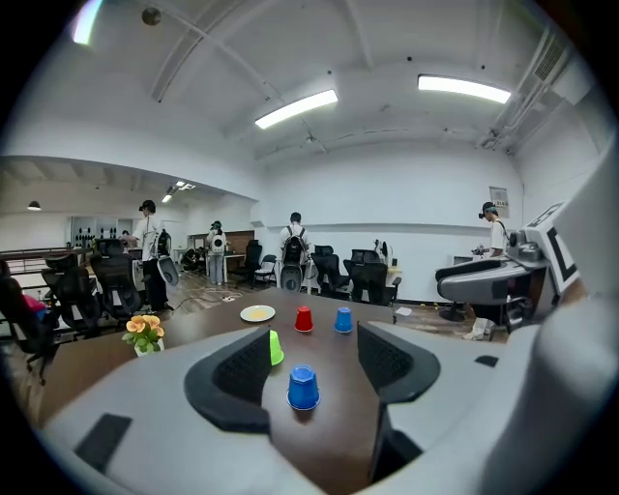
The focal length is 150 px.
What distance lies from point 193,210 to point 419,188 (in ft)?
21.333

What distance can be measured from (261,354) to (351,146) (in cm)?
332.5

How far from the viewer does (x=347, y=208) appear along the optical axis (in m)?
2.611

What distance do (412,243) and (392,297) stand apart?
115.2 cm

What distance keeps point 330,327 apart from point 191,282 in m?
4.096

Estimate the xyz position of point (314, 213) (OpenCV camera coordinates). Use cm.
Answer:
(6.2, -77.3, 289.0)

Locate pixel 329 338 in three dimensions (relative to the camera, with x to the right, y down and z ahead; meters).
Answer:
(0.061, 0.306, 0.462)

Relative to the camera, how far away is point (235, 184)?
266.0 cm

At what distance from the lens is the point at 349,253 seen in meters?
2.712

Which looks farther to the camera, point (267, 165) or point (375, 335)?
point (267, 165)

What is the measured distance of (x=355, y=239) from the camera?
2.648 meters

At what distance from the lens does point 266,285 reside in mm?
3282

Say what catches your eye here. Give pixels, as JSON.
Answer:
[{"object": "blue cup", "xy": [303, 389]}]

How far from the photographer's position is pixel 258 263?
11.264 ft

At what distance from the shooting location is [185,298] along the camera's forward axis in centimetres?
217.5

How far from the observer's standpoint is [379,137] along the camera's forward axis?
210.2 cm

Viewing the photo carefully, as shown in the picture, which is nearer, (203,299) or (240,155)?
(203,299)

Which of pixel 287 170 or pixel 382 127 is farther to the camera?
pixel 287 170
